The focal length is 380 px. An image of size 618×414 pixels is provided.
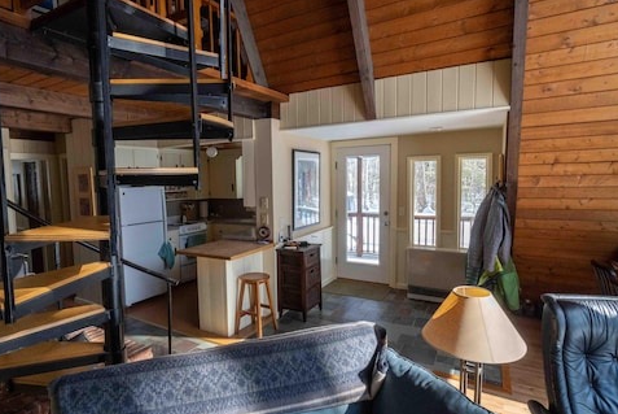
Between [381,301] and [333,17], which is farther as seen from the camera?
[381,301]

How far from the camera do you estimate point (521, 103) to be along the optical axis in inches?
122

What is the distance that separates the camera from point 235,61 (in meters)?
3.67

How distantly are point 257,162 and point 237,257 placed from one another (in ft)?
3.86

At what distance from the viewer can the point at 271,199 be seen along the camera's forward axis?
4.10m

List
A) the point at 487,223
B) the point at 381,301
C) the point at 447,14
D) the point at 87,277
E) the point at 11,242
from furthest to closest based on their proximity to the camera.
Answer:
1. the point at 381,301
2. the point at 487,223
3. the point at 447,14
4. the point at 87,277
5. the point at 11,242

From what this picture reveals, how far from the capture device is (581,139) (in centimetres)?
309

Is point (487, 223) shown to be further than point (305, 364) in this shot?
Yes

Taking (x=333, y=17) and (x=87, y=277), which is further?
(x=333, y=17)

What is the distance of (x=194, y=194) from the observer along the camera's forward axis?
6262 mm

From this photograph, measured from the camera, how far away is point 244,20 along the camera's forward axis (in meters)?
3.39

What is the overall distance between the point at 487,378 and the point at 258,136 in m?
3.05

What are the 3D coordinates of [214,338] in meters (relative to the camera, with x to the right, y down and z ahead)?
(-0.93, 1.28, 3.59)

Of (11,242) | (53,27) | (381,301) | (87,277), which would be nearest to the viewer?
(11,242)

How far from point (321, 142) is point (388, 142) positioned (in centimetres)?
89

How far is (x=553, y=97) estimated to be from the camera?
118 inches

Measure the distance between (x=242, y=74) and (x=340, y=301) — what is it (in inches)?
115

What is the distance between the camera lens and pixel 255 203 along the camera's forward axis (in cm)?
421

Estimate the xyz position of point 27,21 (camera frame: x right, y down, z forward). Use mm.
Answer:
(-1509, -995, 1889)

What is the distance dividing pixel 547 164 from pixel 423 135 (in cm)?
194

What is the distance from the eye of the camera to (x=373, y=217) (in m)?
5.51

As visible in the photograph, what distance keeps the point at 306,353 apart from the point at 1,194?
1465 mm

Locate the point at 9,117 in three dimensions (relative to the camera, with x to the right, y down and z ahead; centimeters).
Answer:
(-308, -92, 359)
